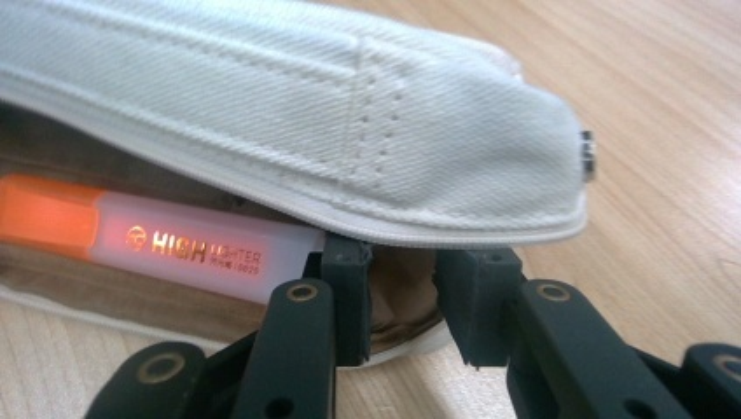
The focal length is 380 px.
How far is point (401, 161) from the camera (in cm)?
7.9
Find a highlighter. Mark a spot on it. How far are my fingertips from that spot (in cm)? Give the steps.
Where the fingertips would meet: pixel (399, 231), depth ≈ 11.2 cm
Highlighter: pixel (233, 255), depth ≈ 11.4 cm
Forward = object depth - fingertip depth = 11.4 - 11.2 = 0.2 cm
Right of the fingertips ≈ -5.0 cm
Down from the fingertips ≈ 0.7 cm
Distance = √(forward² + right² + down²) = √(0.2² + (-5.0)² + 0.7²) = 5.1 cm
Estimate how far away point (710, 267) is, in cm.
14.0
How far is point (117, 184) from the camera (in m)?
0.15
